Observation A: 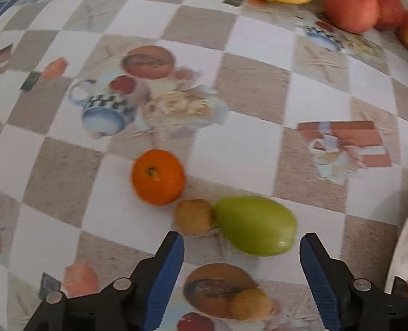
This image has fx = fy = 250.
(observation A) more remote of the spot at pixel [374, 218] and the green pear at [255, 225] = the spot at pixel [374, 218]
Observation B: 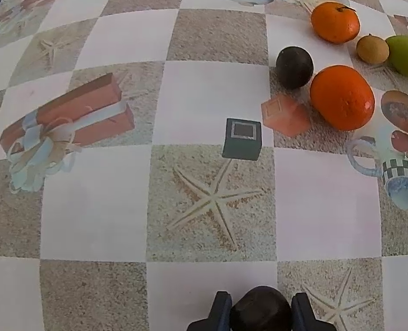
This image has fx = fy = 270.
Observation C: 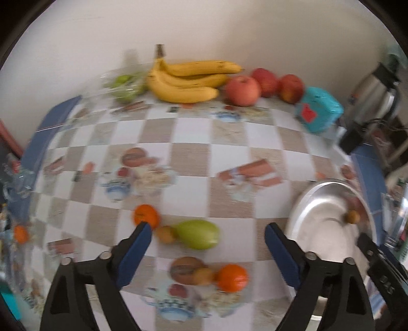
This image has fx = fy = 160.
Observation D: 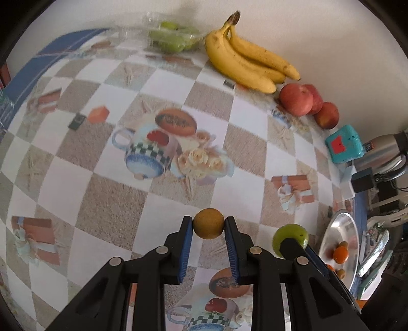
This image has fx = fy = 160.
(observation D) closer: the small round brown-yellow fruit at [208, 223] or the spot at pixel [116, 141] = the small round brown-yellow fruit at [208, 223]
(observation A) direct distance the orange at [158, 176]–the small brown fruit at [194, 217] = 33 mm
